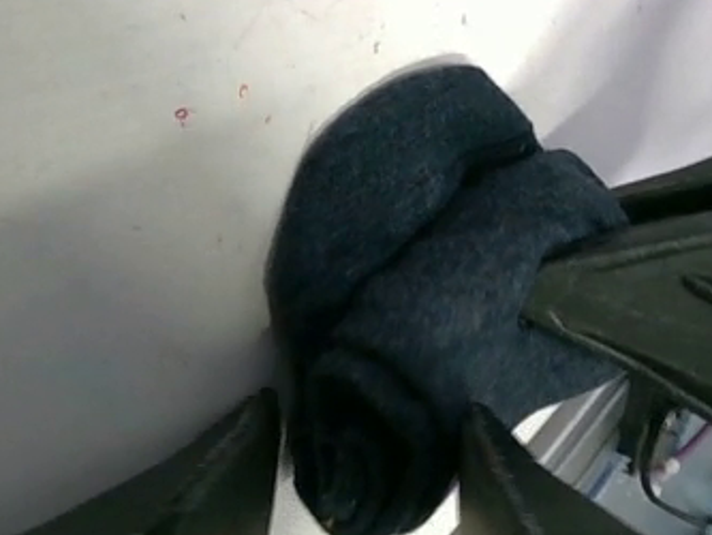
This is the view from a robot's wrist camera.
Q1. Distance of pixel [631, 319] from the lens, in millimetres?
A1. Maybe 172 mm.

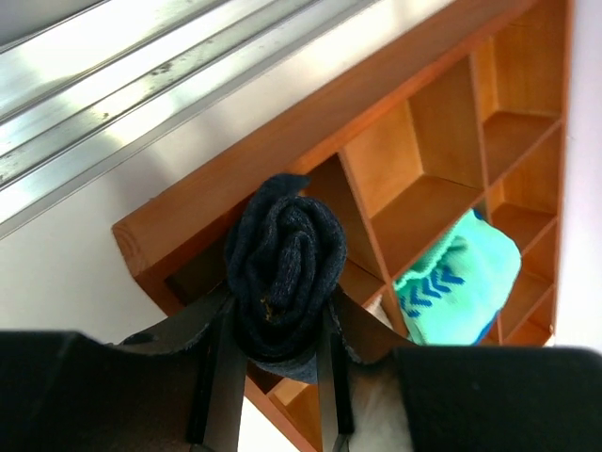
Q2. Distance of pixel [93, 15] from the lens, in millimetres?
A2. Maybe 145 mm.

